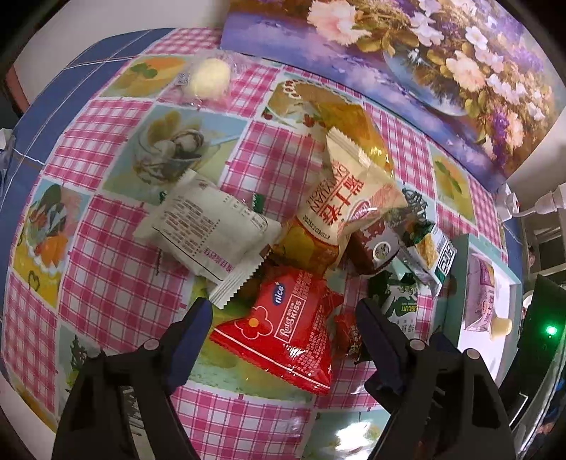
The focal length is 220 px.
The z-distance from the camera to the wrapped pale round sweet at 209,76 is 6 inches.
Of the white packet at 209,226 and the surface at 158,258, nearest the camera position is the white packet at 209,226.
In this photo, of the surface at 130,277 and the cream packet at 343,209, the more distant one is the surface at 130,277.
From the wrapped pale round sweet at 209,76 to the red packet at 283,329 it is 9 inches.
The distance between the lens and the surface at 365,174 is 5 inches.
The red packet at 283,329 is at a depth of 4 inches.
The camera sees the surface at 434,361 at a depth of 2 inches.
